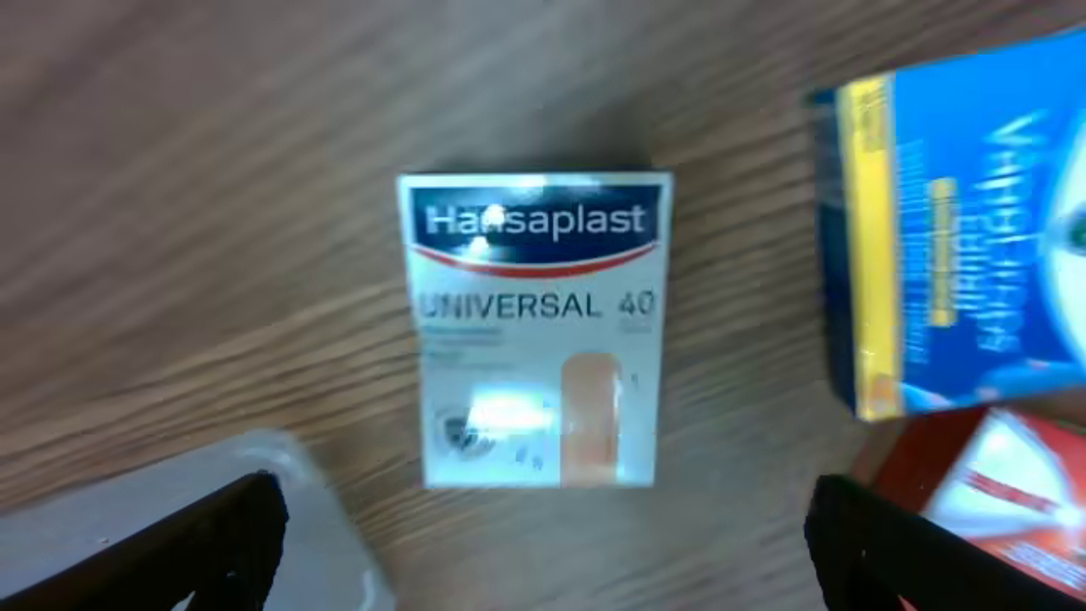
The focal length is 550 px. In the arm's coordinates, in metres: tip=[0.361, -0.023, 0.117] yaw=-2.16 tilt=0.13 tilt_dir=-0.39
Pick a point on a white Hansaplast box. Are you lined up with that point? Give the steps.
White Hansaplast box: pixel (537, 246)
Going straight down, the gripper lands at: (545, 338)
Offset right in the picture ≈ -0.002 m
Offset up in the picture ≈ 0.029 m
Picture right, in the arm's axes = (cos(yaw), sin(yaw)) = (cos(-2.16), sin(-2.16)) = (-0.556, -0.831)
Picture up, in the arm's axes = (-sin(yaw), cos(yaw)) = (0.831, -0.556)
Move = offset right × picture right + offset up × picture up = -0.002 × (-0.556, -0.831) + 0.029 × (0.831, -0.556) = (0.025, -0.014) m
Goal = tip + move = (0.361, -0.023) + (0.025, -0.014) = (0.386, -0.037) m
Distance to move = √(0.025² + (-0.014)²) = 0.029 m
Lined up (within 0.02 m)? 0.029 ≥ 0.02, so no
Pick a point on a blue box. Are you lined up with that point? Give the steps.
Blue box: pixel (952, 136)
Going straight down, the gripper lands at: (545, 338)
Offset right in the picture ≈ 0.117 m
Offset up in the picture ≈ 0.061 m
Picture right, in the arm's axes = (cos(yaw), sin(yaw)) = (cos(-2.16), sin(-2.16)) = (-0.556, -0.831)
Picture up, in the arm's axes = (-sin(yaw), cos(yaw)) = (0.831, -0.556)
Move = offset right × picture right + offset up × picture up = 0.117 × (-0.556, -0.831) + 0.061 × (0.831, -0.556) = (-0.014, -0.131) m
Goal = tip + move = (0.361, -0.023) + (-0.014, -0.131) = (0.347, -0.154) m
Distance to move = √((-0.014)² + (-0.131)²) = 0.132 m
Lined up (within 0.02 m)? 0.132 ≥ 0.02, so no
